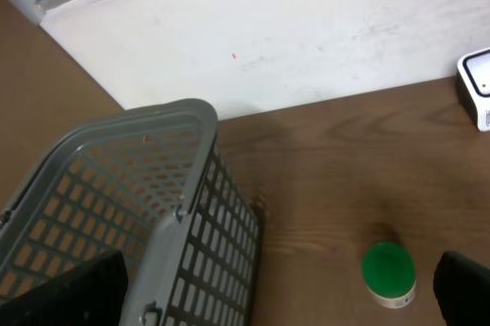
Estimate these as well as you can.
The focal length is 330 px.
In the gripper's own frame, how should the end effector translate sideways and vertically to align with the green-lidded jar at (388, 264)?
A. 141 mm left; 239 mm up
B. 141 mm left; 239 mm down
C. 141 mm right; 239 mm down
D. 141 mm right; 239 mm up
C
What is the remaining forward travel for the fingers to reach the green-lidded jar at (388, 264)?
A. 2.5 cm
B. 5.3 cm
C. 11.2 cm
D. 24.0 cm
D
